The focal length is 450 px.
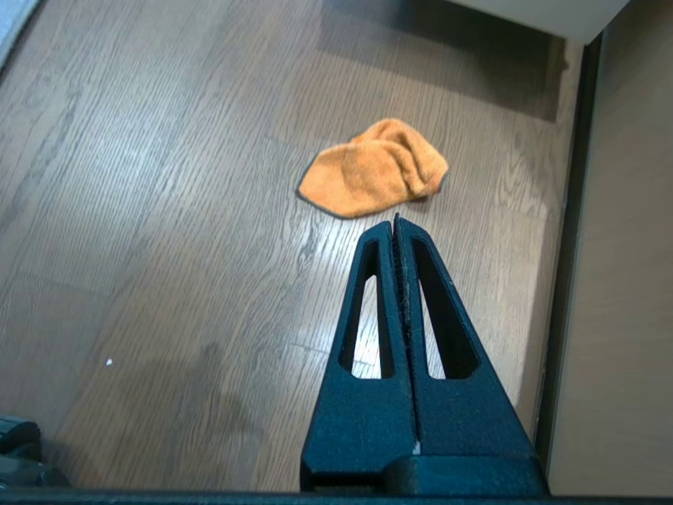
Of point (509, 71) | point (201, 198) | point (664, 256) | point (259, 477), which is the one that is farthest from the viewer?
point (509, 71)

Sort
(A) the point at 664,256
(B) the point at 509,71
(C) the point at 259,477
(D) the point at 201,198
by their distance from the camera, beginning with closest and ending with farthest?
(A) the point at 664,256 → (C) the point at 259,477 → (D) the point at 201,198 → (B) the point at 509,71

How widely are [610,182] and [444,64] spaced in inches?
13.82

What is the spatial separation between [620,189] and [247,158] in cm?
53.6

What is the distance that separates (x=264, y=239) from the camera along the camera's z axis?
669mm

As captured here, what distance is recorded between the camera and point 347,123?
73.2 centimetres

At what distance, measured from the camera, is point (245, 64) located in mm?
740

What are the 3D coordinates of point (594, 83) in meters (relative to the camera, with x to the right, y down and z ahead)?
(0.439, -0.287, 0.740)

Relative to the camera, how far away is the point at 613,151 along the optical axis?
631 millimetres

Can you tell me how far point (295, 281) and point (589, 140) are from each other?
52.2 centimetres

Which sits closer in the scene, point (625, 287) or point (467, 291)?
point (625, 287)

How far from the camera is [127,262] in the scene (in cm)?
64.1

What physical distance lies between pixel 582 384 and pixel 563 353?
0.222 ft

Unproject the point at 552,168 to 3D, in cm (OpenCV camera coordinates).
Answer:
(37.1, -14.6, 75.8)

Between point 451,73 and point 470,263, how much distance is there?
0.343 metres

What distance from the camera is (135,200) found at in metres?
0.665

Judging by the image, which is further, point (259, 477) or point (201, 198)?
point (201, 198)

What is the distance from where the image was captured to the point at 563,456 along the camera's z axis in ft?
1.828

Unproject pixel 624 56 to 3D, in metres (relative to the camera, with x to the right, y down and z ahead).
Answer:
(0.442, -0.300, 0.663)

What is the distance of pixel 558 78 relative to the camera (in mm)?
810

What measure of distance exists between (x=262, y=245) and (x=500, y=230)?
14.85 inches

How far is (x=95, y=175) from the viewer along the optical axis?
2.191 feet
